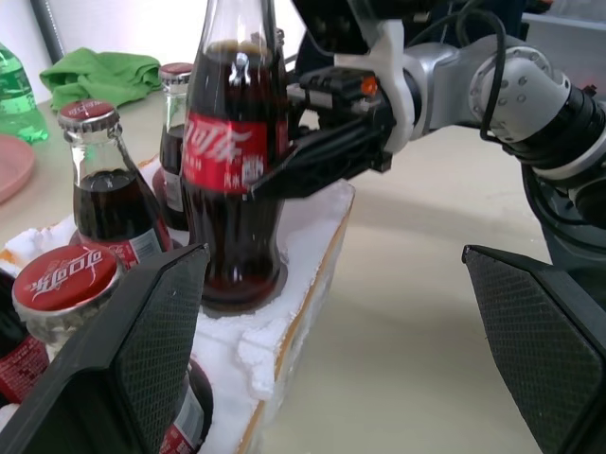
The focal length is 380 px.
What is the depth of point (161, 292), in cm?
7.1
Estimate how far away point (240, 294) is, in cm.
20.2
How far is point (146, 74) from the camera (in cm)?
69.4
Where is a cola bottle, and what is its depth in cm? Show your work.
Pixel: (237, 134)
Edge pixels: (184, 151), (282, 157)
Size in pixels = sqrt((282 - 184)^2 + (157 - 151)^2) = 98 px
Real size: about 4.6 cm
Depth = focal length * real size / size in pixels = 380 * 4.6 / 98 = 17.8 cm
